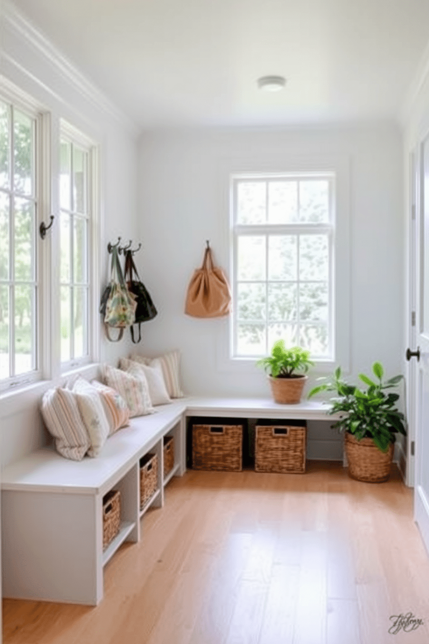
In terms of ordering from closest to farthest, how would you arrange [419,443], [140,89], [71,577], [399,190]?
[71,577] → [419,443] → [140,89] → [399,190]

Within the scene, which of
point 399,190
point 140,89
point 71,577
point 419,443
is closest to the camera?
point 71,577

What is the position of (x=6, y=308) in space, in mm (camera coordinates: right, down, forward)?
(-952, -64, 2705)

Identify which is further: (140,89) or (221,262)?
(221,262)

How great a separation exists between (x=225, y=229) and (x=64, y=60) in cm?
177

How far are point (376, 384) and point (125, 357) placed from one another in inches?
70.5

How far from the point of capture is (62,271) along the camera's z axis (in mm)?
3267

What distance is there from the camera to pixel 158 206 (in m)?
4.47

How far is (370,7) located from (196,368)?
2.72 meters

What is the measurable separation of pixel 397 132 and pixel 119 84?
1.99m

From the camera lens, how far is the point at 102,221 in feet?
12.1

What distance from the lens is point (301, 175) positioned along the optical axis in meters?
4.36

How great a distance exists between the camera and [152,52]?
294cm

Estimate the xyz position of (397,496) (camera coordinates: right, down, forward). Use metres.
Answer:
(1.11, 1.06, 3.57)

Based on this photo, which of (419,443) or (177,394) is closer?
(419,443)

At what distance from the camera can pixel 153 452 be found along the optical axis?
347 centimetres

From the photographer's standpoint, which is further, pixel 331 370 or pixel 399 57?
pixel 331 370

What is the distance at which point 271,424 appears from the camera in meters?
4.20

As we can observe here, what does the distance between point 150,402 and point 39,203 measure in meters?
1.48

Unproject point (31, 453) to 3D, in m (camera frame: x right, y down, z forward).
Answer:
(-0.87, 0.62, 2.80)

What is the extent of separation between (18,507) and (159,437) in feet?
3.49

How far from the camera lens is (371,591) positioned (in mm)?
2416

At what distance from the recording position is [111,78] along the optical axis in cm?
330
